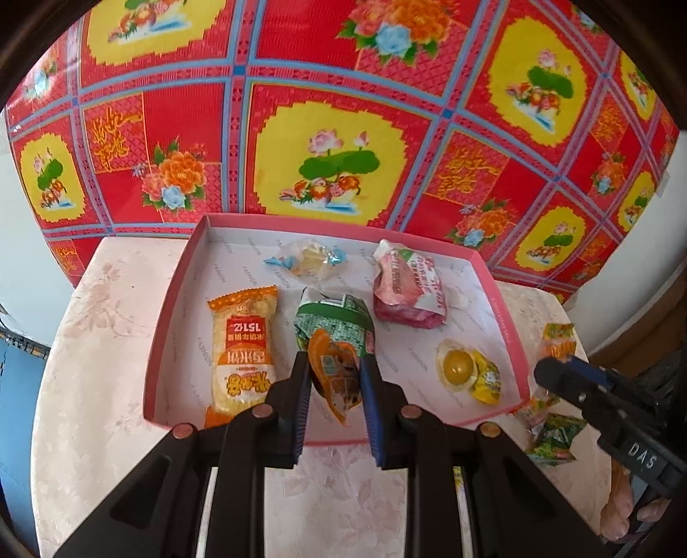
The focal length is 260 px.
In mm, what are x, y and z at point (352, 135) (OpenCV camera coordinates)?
(15, -113, 165)

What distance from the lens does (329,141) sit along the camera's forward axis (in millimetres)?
168

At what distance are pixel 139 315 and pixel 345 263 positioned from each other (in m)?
0.185

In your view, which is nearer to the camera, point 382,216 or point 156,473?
point 156,473

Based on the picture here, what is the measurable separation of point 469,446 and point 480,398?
0.140m

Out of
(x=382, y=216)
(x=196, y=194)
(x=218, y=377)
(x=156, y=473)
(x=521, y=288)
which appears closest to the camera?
(x=156, y=473)

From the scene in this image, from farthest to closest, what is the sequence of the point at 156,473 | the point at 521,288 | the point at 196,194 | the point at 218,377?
the point at 521,288, the point at 196,194, the point at 218,377, the point at 156,473

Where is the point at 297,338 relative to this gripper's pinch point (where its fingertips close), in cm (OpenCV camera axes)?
(-2.2, -0.5, 3.8)

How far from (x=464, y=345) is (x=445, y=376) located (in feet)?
0.143

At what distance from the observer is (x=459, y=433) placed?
0.070 m

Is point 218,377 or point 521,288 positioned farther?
point 521,288

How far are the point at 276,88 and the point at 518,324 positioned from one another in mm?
334

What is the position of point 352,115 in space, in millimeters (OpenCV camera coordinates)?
(14, -123, 152)

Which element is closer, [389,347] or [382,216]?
[389,347]

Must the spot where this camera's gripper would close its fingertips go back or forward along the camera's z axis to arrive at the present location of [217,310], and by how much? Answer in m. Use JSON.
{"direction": "forward", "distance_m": 0.039}

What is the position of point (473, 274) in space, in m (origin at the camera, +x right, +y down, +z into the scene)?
(0.156, -0.020, 0.261)

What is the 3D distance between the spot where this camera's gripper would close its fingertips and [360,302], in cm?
6.3

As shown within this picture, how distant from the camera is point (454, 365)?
18.5cm

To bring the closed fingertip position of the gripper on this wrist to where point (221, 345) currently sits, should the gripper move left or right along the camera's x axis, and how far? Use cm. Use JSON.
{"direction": "left", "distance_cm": 6.7}

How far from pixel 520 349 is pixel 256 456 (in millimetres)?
229

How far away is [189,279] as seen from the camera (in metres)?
0.183

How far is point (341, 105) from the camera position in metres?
0.146

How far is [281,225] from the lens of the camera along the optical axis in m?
0.222

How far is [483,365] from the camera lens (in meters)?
0.188

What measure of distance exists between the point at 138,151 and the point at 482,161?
28.6cm

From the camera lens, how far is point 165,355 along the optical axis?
0.459ft

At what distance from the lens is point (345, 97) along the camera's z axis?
0.461 feet
